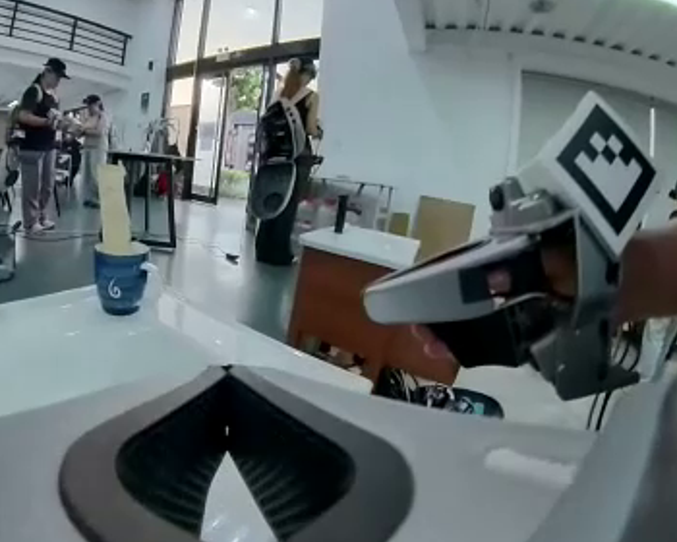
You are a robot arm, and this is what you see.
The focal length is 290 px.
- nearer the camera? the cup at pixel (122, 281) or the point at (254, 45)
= cup at pixel (122, 281)
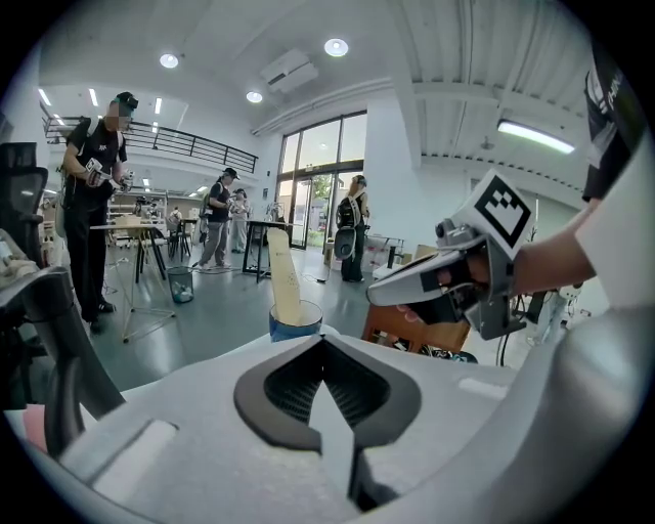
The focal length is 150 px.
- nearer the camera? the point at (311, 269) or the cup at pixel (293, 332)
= cup at pixel (293, 332)
